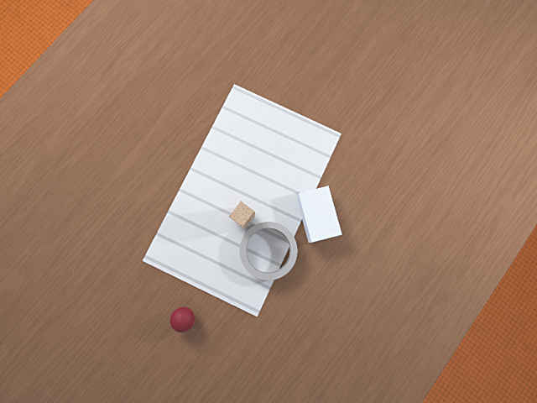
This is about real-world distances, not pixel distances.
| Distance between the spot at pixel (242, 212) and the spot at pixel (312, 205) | 0.12 meters |
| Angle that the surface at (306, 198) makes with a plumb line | 90 degrees |
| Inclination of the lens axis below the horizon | 83 degrees |
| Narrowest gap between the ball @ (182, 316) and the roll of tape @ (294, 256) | 0.11 meters |
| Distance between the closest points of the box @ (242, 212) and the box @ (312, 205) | 0.08 meters |
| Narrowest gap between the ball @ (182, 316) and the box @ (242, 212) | 0.16 meters |
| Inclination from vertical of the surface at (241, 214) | 90 degrees |
